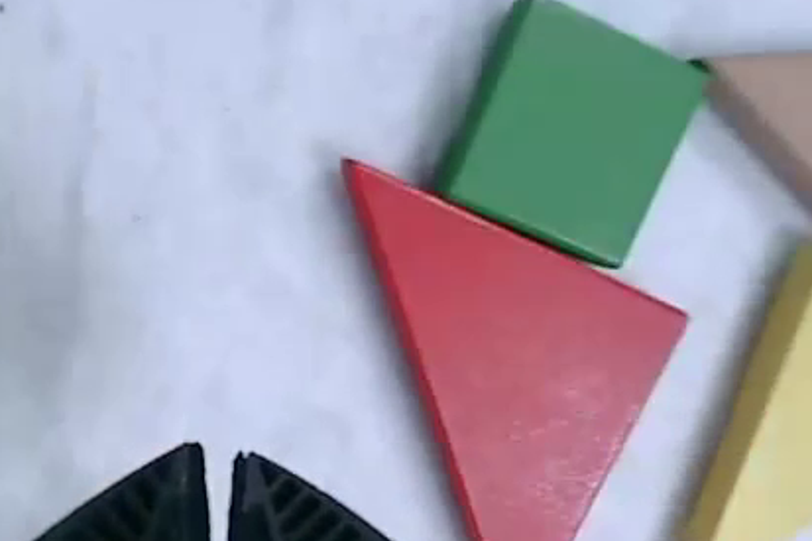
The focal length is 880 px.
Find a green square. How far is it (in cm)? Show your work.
Pixel: (573, 122)
Edge pixels: (525, 233), (615, 30)
Size in the image = √((615 - 525)² + (233 - 30)²) = 222 px
Real size ≈ 3.6 cm
Depth = focal length · real size / size in the image = 880 · 3.6 / 222 = 14.3 cm
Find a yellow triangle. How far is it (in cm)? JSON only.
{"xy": [803, 418], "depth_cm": 16.6}
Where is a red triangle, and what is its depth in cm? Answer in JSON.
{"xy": [520, 368], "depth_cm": 15.8}
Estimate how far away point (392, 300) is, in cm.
15.7
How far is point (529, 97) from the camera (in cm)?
14.9
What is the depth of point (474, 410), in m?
0.158
